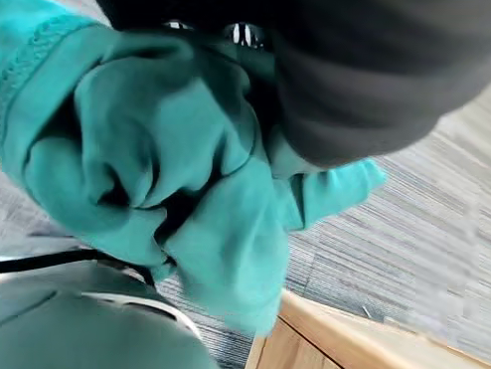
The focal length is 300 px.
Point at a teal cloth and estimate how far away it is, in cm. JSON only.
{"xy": [130, 132], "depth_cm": 7.3}
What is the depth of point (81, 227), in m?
0.082
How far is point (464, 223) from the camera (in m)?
0.931
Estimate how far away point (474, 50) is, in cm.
5.9
